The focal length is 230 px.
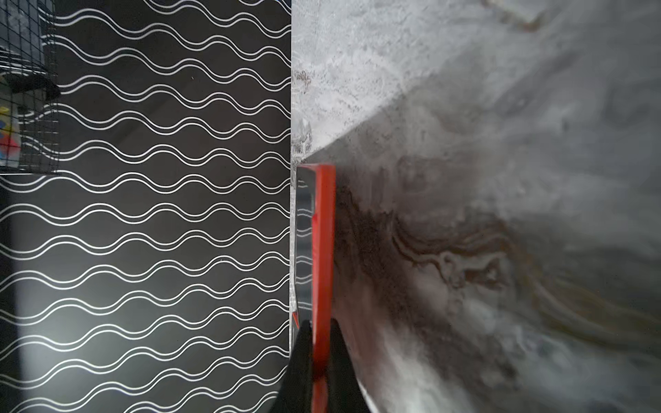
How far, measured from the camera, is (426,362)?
0.093 metres

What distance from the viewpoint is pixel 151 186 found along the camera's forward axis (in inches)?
13.65

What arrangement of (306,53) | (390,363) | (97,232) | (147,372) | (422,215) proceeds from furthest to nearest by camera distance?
(147,372), (97,232), (306,53), (390,363), (422,215)

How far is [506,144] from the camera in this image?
64 millimetres

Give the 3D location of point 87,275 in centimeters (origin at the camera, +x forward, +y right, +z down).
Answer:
(33.2, -33.7, 9.7)

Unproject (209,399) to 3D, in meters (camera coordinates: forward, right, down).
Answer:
(0.391, -0.190, 0.311)

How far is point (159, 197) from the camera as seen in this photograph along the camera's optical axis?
1.150 ft

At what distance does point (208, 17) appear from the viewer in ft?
1.179

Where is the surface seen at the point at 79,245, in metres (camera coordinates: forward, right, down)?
(0.327, -0.343, 0.056)

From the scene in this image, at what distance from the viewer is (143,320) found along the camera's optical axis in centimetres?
35.5

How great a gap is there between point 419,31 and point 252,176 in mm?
333

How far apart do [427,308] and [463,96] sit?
0.074 m

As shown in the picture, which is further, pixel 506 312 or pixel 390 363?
pixel 390 363

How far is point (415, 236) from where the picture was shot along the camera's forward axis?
3.88 inches

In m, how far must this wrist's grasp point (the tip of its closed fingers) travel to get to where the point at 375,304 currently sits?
0.044

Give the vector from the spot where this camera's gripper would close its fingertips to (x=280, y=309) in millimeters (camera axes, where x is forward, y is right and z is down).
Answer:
(323, -75, 129)

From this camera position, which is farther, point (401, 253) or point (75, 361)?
point (75, 361)

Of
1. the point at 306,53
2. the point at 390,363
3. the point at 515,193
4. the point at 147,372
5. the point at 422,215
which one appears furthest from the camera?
the point at 147,372

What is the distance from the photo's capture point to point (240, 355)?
40.2 cm

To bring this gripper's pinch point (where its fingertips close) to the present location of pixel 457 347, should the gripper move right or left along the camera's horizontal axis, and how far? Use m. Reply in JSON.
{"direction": "right", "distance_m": 0.046}

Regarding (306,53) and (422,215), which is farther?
(306,53)

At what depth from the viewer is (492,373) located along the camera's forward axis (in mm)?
68

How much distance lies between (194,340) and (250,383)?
0.126 metres

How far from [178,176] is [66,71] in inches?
7.18

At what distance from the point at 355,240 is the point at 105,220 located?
1.250 feet

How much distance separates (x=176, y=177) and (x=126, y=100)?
0.388 feet

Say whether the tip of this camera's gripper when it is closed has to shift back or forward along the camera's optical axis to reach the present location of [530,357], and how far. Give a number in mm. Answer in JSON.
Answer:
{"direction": "back", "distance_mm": 36}
